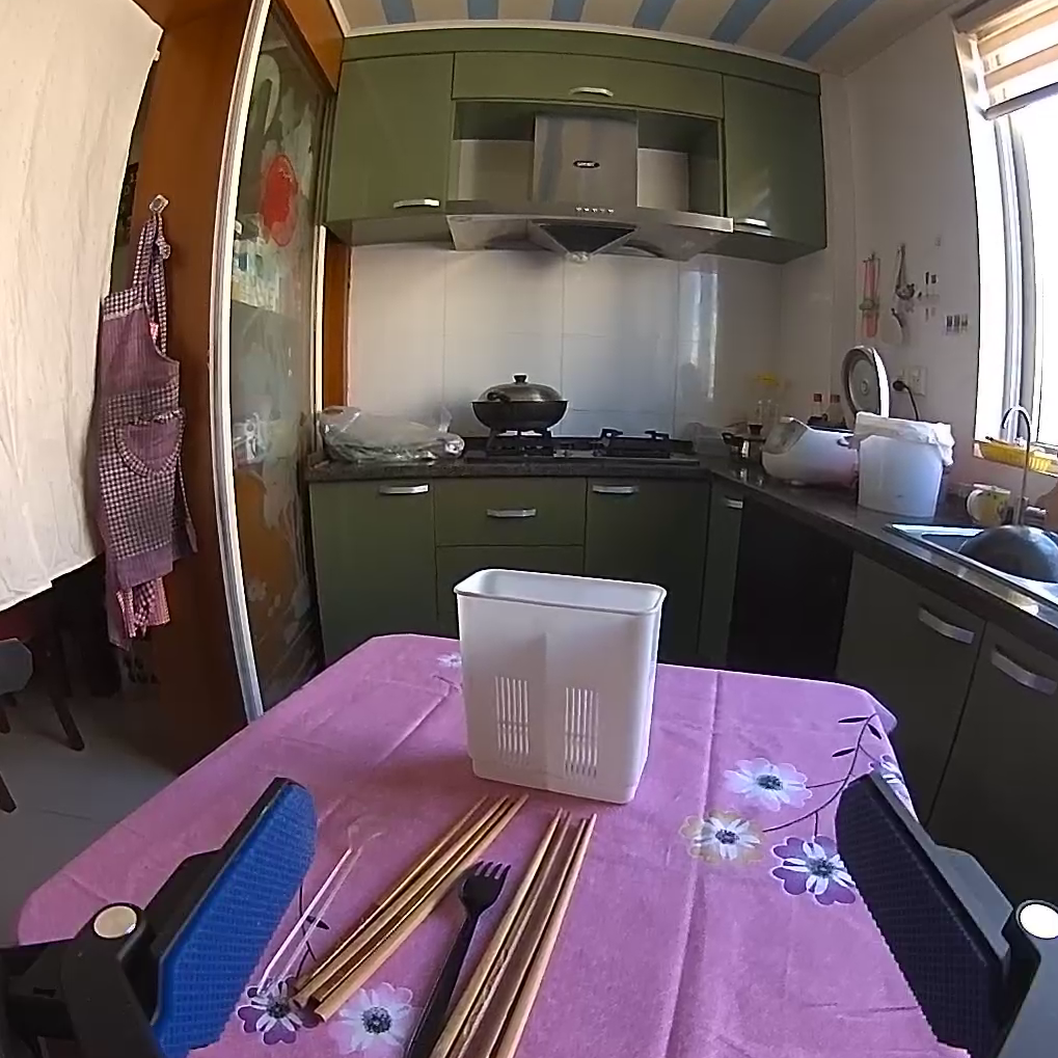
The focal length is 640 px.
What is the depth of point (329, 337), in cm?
204.0
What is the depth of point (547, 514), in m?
1.974
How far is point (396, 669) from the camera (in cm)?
69.8
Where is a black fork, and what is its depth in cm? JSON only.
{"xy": [460, 940], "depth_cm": 33.5}
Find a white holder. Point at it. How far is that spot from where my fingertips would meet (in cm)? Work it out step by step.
Where the fingertips would meet: at (572, 787), depth ≈ 12.9 cm
White holder: at (559, 685), depth ≈ 44.8 cm
Forward = object depth − fingertip depth = 44.8 − 12.9 = 31.9 cm
Right of the fingertips ≈ -0.7 cm
Down from the fingertips ≈ 1.6 cm
Distance = √(forward² + right² + down²) = √(31.9² + (-0.7)² + 1.6²) = 31.9 cm
